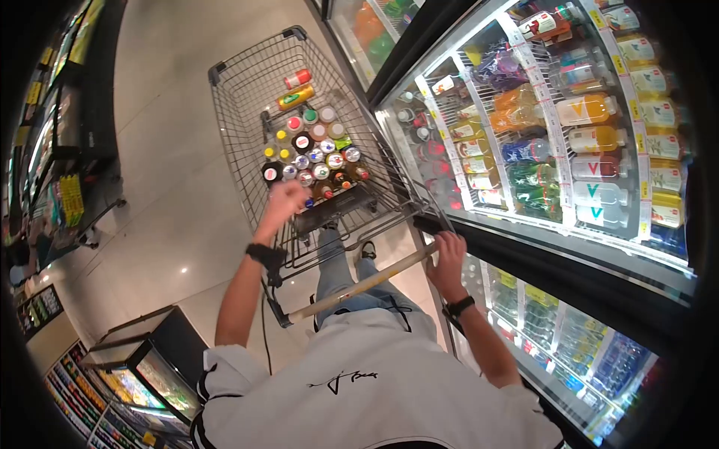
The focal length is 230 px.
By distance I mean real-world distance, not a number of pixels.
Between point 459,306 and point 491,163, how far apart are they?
0.57m

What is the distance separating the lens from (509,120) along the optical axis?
1.717 feet

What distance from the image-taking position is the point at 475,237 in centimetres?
70.0

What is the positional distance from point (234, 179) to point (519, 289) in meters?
1.12

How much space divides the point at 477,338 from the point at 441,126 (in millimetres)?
780

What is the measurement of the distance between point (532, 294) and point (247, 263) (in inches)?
39.66

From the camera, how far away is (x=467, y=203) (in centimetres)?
92.5

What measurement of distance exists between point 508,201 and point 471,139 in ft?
0.90

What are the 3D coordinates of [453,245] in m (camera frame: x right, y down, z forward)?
(0.238, 0.068, 0.504)

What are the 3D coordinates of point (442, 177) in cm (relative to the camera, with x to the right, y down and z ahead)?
(44.0, -19.0, 105.1)

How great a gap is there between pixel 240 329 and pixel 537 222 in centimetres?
83.2

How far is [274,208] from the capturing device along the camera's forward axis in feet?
1.44

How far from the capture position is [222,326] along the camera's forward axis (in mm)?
331

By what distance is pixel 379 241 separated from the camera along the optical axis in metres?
1.45

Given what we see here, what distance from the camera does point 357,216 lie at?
1.34 metres

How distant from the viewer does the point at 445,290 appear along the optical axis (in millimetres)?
490

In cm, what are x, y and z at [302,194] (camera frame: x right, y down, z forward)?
(-10.6, -4.8, 48.3)

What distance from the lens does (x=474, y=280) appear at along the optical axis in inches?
45.89
